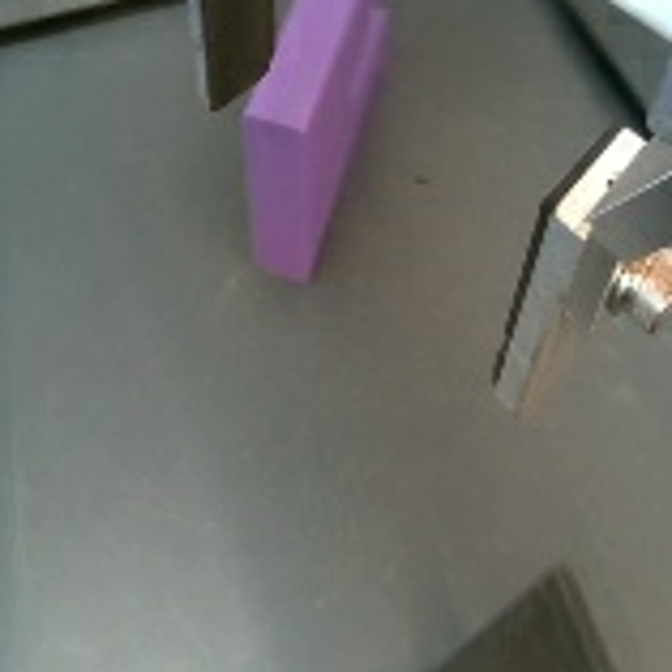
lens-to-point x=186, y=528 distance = 7.6 inches
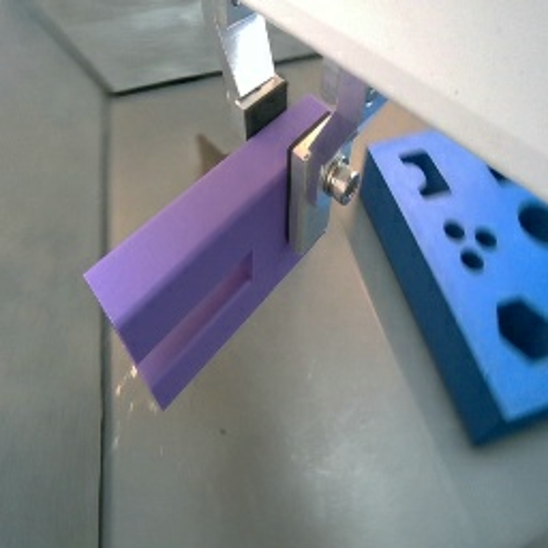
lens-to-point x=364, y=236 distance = 14.1 inches
